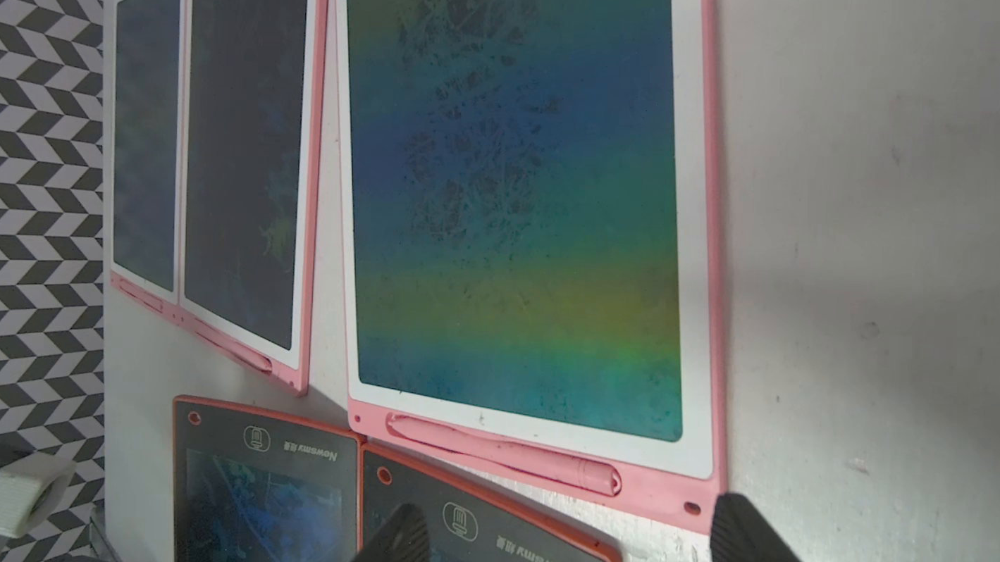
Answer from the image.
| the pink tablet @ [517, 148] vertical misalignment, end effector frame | 4.0 cm up |
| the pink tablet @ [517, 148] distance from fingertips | 12.0 cm |
